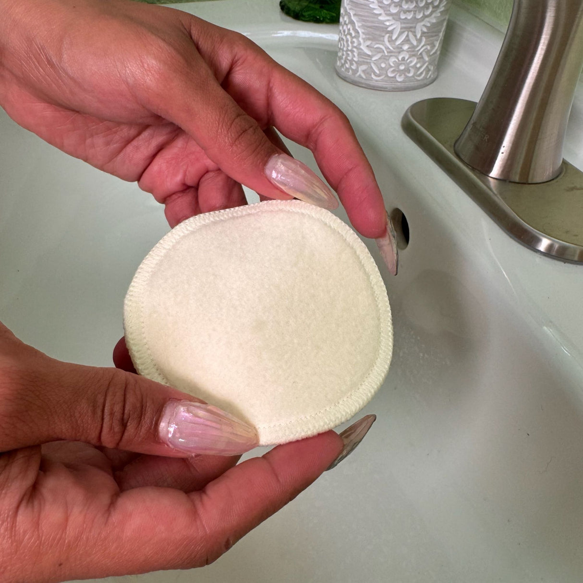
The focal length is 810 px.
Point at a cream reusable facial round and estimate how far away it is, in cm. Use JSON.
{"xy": [264, 317], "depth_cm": 23.5}
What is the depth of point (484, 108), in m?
0.287
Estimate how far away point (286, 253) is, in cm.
25.0
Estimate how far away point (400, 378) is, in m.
0.329
